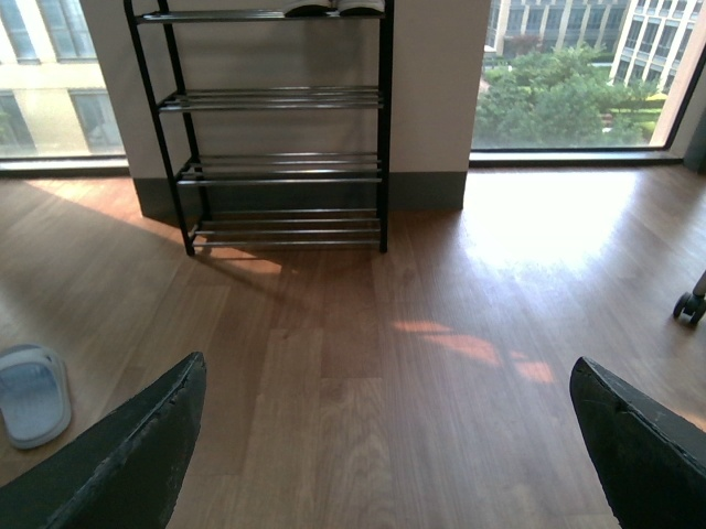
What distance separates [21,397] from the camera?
2.337 feet

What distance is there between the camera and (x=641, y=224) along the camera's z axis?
4.094ft

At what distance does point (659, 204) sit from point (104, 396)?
5.155 feet

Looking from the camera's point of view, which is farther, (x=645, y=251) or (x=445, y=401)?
(x=645, y=251)

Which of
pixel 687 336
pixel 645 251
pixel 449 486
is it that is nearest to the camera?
pixel 449 486

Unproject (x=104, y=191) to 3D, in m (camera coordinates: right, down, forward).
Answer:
(-0.835, -0.264, 1.463)

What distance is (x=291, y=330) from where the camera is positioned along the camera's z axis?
0.860 m

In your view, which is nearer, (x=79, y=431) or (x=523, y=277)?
(x=79, y=431)

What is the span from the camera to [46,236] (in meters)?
1.192

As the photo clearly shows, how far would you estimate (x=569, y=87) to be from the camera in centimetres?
155.4

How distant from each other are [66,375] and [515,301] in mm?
873

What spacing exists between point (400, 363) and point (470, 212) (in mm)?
683

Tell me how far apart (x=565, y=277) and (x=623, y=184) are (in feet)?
2.369

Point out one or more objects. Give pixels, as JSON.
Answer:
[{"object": "caster wheel", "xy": [690, 310]}, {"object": "large window", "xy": [574, 77]}, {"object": "rack", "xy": [277, 99]}]

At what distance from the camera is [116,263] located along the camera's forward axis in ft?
3.506

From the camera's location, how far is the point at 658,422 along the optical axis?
0.075 meters

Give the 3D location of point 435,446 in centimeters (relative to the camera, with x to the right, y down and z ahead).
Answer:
(12.0, 26.1, 64.4)

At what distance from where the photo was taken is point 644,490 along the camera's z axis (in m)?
0.077
